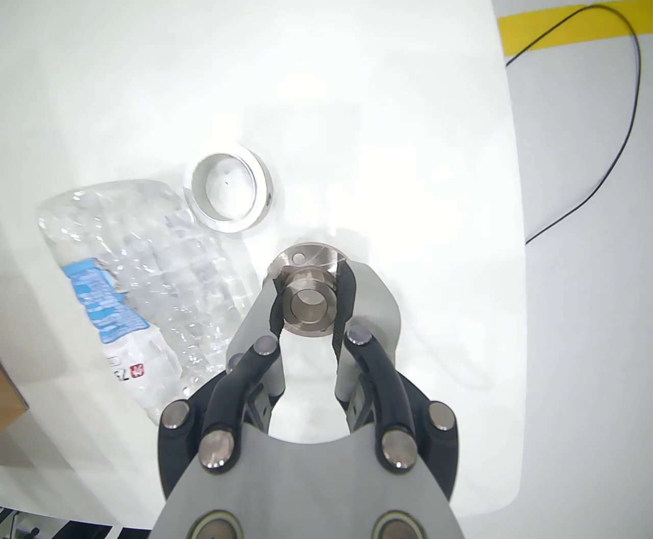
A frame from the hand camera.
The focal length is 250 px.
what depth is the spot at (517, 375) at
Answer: About 170 millimetres.
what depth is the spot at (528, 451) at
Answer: About 835 millimetres.
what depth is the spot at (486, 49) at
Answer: About 118 millimetres.
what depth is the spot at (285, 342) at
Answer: About 179 millimetres.
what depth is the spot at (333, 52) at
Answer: About 125 millimetres.
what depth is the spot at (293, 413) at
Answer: About 197 millimetres.
